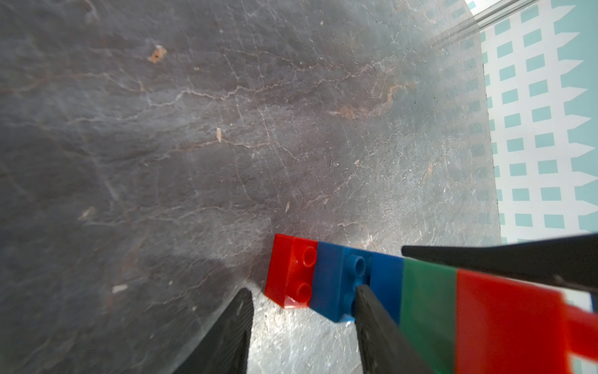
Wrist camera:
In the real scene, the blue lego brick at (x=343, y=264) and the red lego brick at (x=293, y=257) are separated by 2.4 cm, point to point.
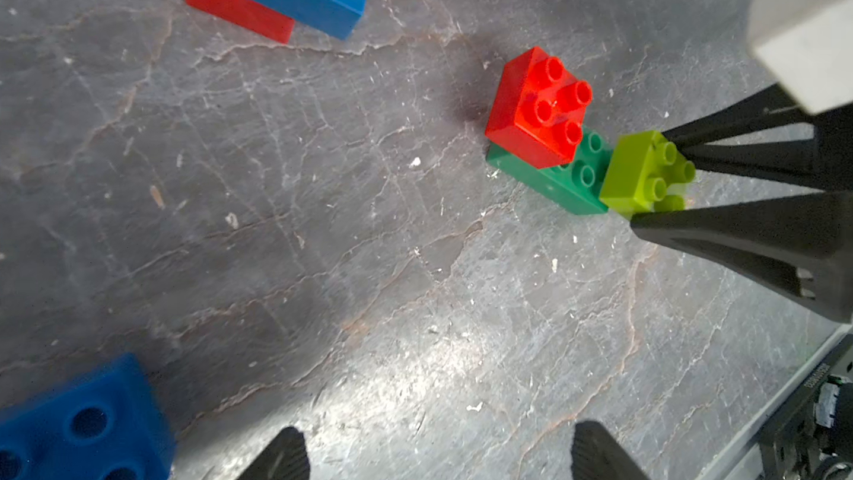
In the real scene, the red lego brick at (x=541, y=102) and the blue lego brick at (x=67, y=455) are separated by 16.6 cm, point to point.
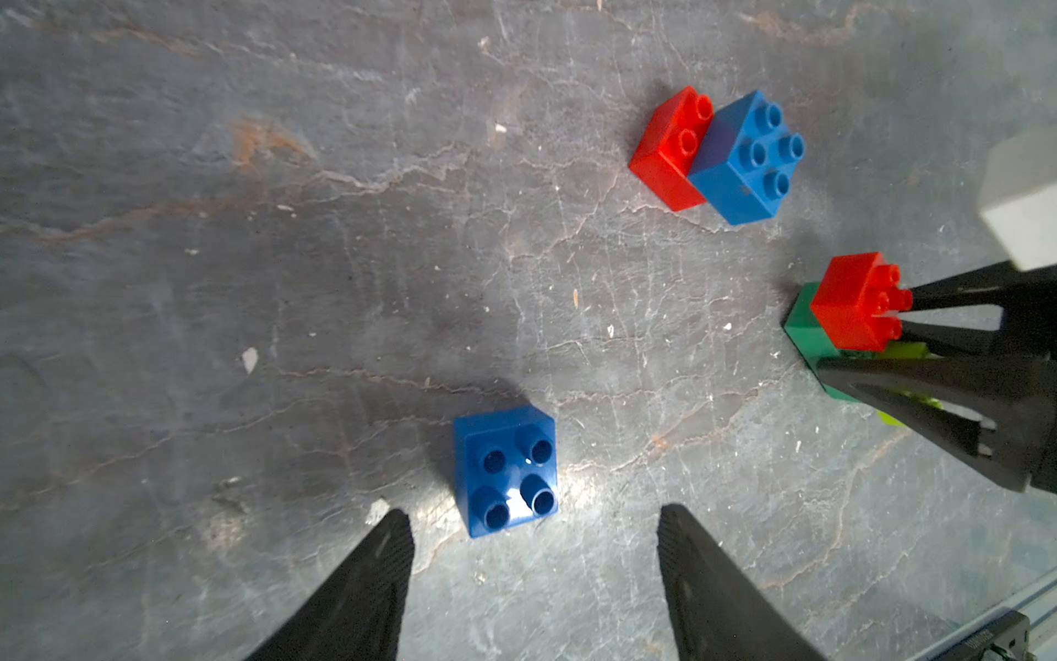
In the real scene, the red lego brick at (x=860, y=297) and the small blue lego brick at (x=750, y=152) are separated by 9.1 cm, point to point.
